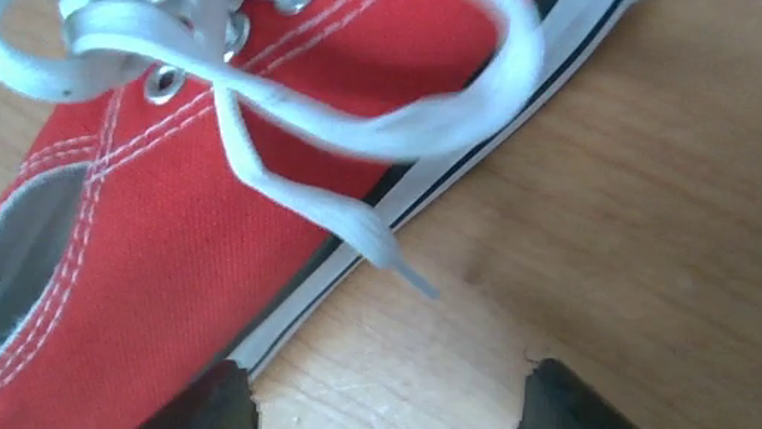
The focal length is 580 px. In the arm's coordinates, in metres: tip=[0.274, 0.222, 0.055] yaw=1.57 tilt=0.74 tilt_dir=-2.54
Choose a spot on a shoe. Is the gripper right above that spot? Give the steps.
Shoe: at (309, 34)
Spot straight below the gripper: (474, 357)
Gap right in the picture ≈ -0.011 m
Gap up in the picture ≈ 0.061 m
Picture right, in the arm's axes = (cos(yaw), sin(yaw)) = (cos(1.57), sin(1.57)) = (0.001, 1.000)
Picture up, in the arm's axes = (-sin(yaw), cos(yaw)) = (-1.000, 0.001)
Move = gap right · picture right + gap up · picture up = -0.011 · (0.001, 1.000) + 0.061 · (-1.000, 0.001) = (-0.061, -0.011) m
Target = tip + move = (0.274, 0.222) + (-0.061, -0.011) = (0.213, 0.211) m
Distance to move = √((-0.061)² + (-0.011)²) = 0.062 m
Lined up (within 0.02 m)? 0.062 ≥ 0.02, so no
